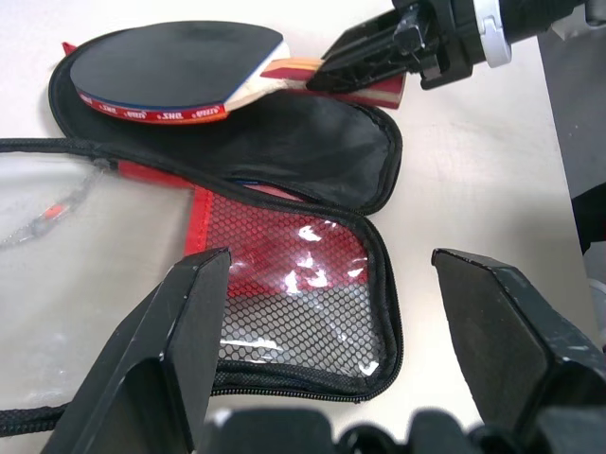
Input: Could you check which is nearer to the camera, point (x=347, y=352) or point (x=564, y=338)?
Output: Point (x=564, y=338)
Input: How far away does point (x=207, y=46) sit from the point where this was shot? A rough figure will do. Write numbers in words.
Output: Twenty-eight centimetres
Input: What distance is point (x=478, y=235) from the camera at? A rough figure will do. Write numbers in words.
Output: Twenty-five centimetres
